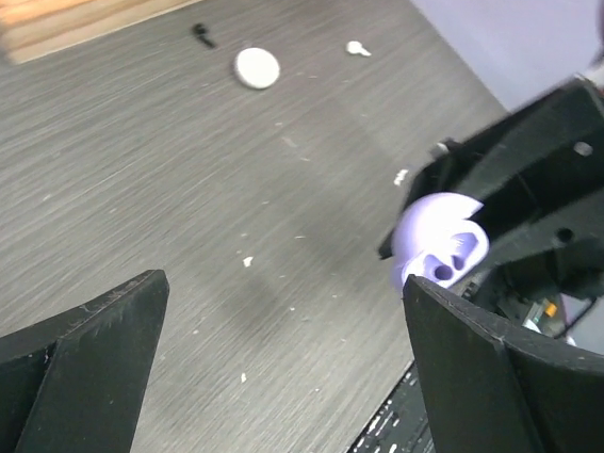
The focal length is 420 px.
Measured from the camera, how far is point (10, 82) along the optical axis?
369mm

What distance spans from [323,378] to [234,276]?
0.127m

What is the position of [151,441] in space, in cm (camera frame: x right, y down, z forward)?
(-11.6, 16.7, 31.5)

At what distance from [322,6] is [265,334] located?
17.92 inches

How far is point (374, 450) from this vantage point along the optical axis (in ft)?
1.261

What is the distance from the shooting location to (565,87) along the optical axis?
0.193 meters

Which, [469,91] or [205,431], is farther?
[469,91]

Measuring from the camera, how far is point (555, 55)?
0.632 metres

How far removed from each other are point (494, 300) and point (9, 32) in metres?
0.563

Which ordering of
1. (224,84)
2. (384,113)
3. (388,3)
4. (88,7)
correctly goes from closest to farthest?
1. (88,7)
2. (224,84)
3. (384,113)
4. (388,3)

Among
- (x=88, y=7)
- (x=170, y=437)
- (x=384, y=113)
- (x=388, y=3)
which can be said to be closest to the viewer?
(x=170, y=437)

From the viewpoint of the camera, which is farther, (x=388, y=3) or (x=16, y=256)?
(x=388, y=3)

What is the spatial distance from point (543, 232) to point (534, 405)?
0.160 meters

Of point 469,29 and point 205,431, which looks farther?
point 469,29

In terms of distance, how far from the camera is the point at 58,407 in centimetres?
7.8

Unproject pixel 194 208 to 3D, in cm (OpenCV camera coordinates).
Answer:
(-10.3, -1.7, 39.9)

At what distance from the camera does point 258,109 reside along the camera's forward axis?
474 millimetres

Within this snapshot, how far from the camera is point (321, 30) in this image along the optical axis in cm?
56.4

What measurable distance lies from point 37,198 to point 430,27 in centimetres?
61.7

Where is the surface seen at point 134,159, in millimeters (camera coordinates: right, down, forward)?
(-159, -64, 392)

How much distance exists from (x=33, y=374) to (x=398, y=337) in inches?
16.10

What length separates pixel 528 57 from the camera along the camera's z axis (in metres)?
0.654

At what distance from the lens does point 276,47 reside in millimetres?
520
